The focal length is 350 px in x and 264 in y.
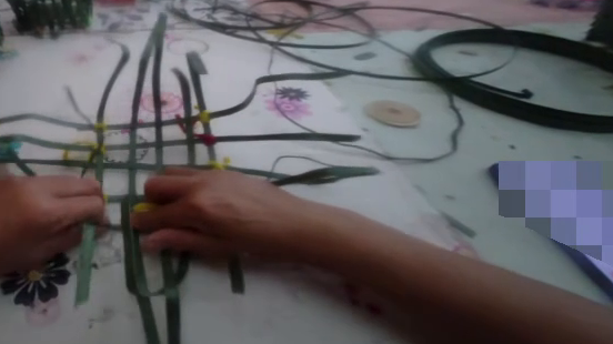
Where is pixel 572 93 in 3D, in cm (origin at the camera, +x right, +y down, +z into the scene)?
(31.6, -14.7, 62.3)

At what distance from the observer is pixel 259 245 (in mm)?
248

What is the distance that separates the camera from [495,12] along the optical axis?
0.825 metres

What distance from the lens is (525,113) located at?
564 millimetres

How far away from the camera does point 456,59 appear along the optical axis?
2.063ft

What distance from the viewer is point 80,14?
0.448 m

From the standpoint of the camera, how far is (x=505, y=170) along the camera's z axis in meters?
0.468

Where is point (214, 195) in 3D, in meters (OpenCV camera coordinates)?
(-0.058, 0.024, 0.246)

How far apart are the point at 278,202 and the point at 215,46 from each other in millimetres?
373

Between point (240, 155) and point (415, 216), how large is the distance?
0.505 ft

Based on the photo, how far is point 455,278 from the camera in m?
0.270

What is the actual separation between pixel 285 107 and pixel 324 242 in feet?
0.791

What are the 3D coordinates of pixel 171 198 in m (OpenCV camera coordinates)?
(-0.094, 0.031, 0.259)

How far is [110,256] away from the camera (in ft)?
0.858

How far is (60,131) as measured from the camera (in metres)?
0.290
